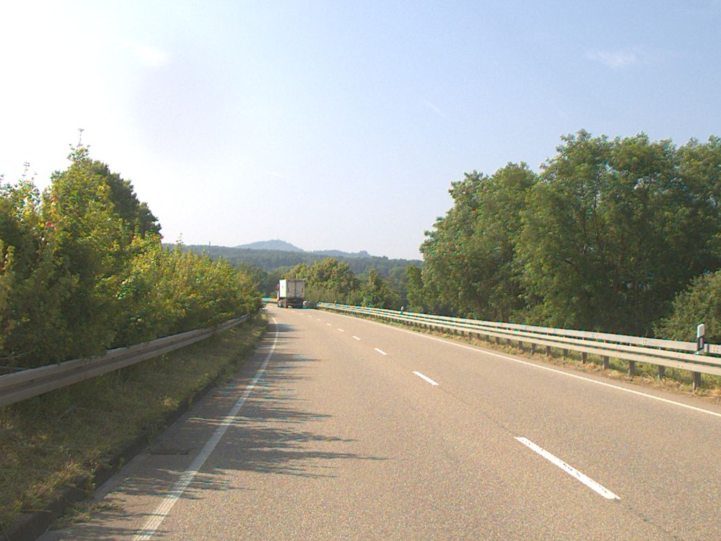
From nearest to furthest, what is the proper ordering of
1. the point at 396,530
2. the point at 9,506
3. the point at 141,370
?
the point at 9,506 → the point at 396,530 → the point at 141,370

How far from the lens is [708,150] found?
74.9 meters

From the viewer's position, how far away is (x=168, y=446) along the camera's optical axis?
11030 mm

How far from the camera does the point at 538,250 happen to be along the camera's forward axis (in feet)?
240

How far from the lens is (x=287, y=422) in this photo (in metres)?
13.4

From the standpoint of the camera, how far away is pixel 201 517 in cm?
737

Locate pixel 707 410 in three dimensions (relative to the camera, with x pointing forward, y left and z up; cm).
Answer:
(1573, -540, -208)

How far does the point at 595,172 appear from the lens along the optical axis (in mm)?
79690

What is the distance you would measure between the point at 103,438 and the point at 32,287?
1.60m

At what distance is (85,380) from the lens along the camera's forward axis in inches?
479

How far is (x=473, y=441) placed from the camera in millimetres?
11754

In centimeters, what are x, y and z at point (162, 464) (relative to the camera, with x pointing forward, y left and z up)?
(979, 194, -181)

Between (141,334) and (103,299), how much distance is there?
3421mm

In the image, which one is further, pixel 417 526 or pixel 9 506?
pixel 417 526

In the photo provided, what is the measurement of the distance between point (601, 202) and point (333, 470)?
65243 mm

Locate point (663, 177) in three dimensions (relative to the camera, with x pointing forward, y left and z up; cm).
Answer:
(7293, -2178, 635)

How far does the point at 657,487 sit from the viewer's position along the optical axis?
905 centimetres

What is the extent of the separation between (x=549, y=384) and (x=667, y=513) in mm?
12849

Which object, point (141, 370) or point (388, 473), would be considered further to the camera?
point (141, 370)

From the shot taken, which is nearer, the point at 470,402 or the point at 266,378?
the point at 470,402

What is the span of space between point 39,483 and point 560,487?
440 centimetres

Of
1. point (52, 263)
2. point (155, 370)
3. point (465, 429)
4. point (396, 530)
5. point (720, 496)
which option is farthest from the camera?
point (155, 370)

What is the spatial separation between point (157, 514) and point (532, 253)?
68.0 m
